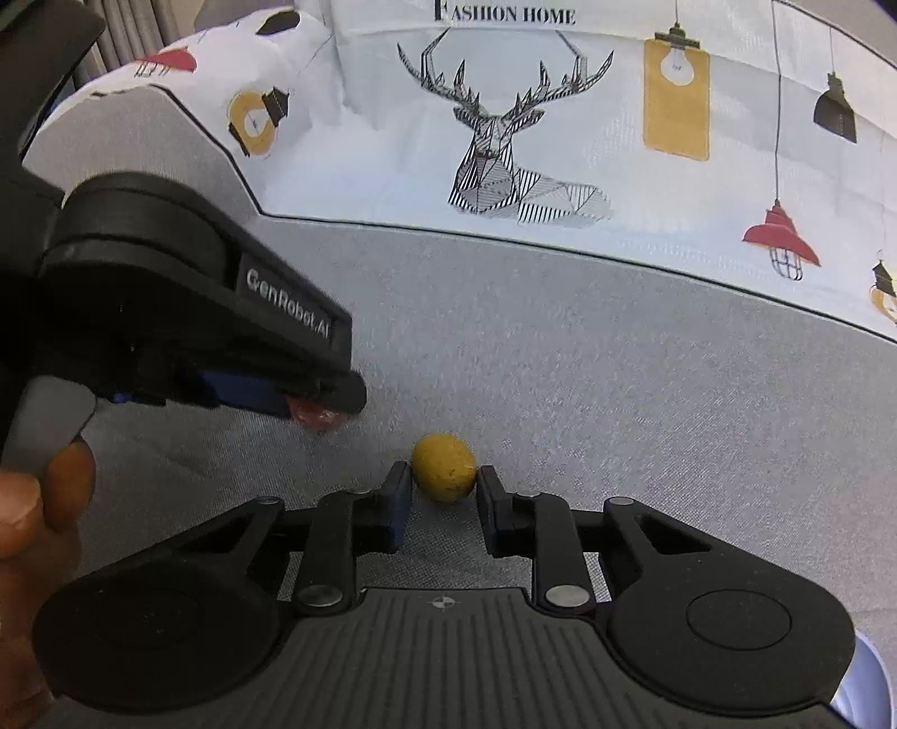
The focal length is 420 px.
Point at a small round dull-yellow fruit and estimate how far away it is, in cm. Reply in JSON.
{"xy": [444, 467], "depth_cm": 14.7}
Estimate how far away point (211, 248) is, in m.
0.07
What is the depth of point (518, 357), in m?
0.22
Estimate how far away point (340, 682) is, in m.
0.04
